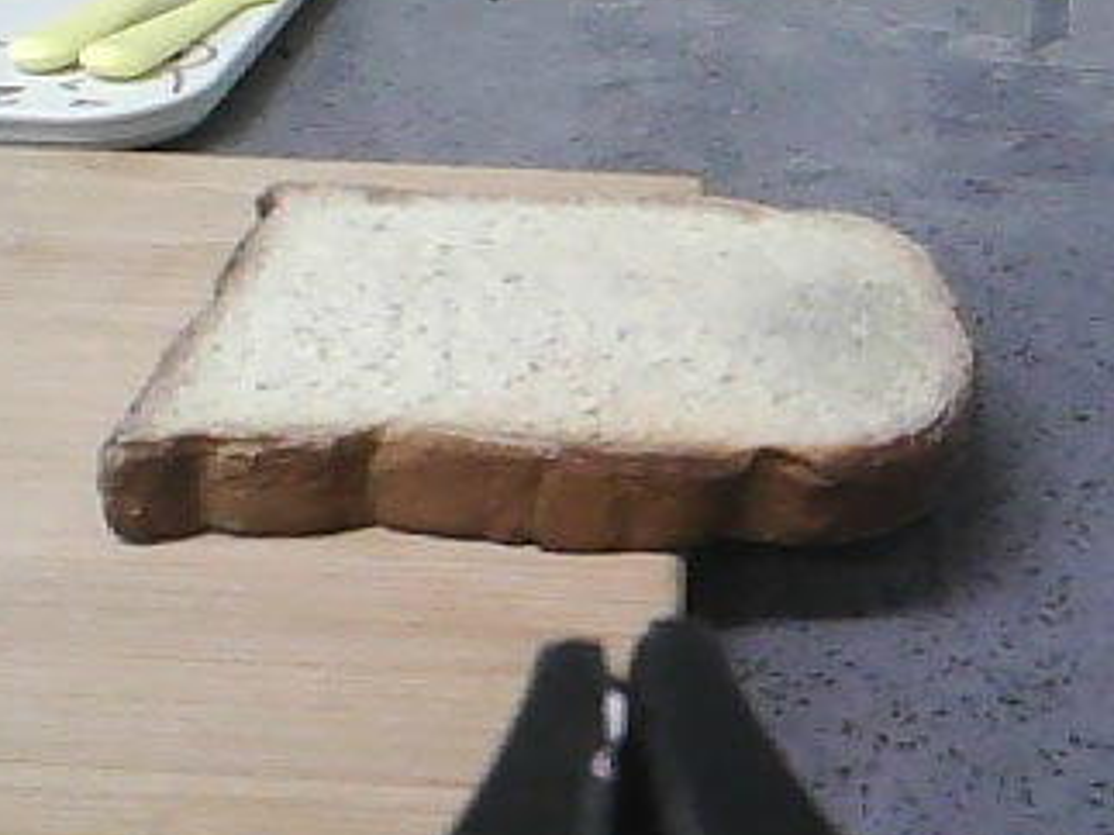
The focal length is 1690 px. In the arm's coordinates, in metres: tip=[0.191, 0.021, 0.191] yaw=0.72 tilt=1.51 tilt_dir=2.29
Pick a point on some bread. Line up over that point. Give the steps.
Bread: pixel (557, 357)
Going straight down, the gripper lands: below the picture
Gap right in the picture ≈ -0.015 m
Gap up in the picture ≈ 0.168 m
Picture right, in the arm's axes = (cos(yaw), sin(yaw)) = (cos(0.72), sin(0.72)) = (0.752, 0.659)
Picture up, in the arm's axes = (-sin(yaw), cos(yaw)) = (-0.659, 0.752)
Move = gap right · picture right + gap up · picture up = -0.015 · (0.752, 0.659) + 0.168 · (-0.659, 0.752) = (-0.122, 0.116) m
Goal = tip + move = (0.191, 0.021) + (-0.122, 0.116) = (0.069, 0.137) m
Distance to move = √((-0.122)² + 0.116²) = 0.168 m
Lined up to begin with (within 0.02 m)? 0.168 ≥ 0.02, so no
